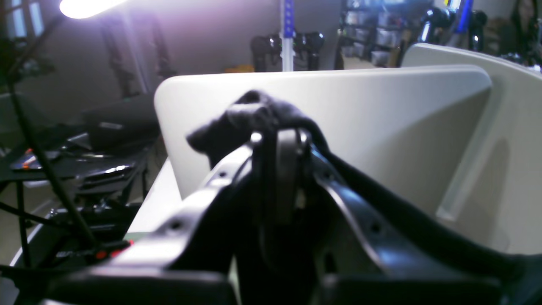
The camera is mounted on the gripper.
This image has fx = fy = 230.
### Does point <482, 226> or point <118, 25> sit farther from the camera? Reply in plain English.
That's point <118, 25>.

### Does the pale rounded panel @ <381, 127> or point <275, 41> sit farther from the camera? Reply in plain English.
That's point <275, 41>.

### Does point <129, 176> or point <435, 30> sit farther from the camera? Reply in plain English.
That's point <435, 30>.

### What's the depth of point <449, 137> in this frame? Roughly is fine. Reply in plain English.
Approximately 56 centimetres.

